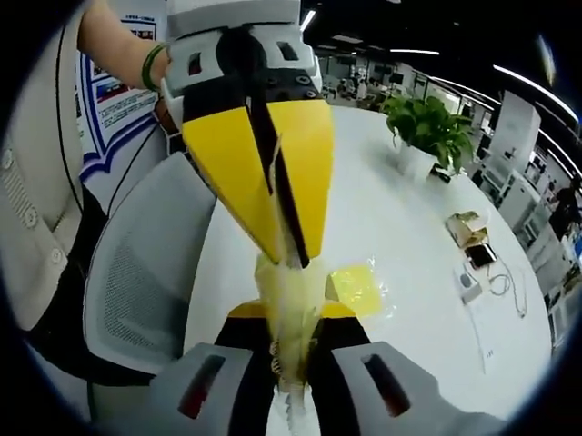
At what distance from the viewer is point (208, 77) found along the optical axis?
60 mm

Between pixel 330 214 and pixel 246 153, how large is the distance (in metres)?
0.407

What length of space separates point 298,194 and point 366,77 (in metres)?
6.190

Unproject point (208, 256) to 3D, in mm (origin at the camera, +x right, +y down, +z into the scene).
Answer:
(-170, 84, 358)

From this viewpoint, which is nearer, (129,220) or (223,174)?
(223,174)

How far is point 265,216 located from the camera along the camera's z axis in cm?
7.2

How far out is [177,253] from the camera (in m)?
0.336

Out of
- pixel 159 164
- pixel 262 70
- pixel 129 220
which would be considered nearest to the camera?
pixel 262 70

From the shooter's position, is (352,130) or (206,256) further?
(352,130)

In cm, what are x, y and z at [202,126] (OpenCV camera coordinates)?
(-3.4, -3.4, 6.2)

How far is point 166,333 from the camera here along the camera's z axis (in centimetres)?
22.6

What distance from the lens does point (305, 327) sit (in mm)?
73

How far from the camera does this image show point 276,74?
68 mm

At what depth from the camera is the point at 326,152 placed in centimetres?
7.4

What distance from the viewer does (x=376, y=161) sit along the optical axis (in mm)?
695

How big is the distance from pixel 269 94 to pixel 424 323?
40.3 cm

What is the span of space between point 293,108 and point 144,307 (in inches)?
13.37

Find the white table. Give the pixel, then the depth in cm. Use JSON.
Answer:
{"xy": [400, 236], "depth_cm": 41.1}
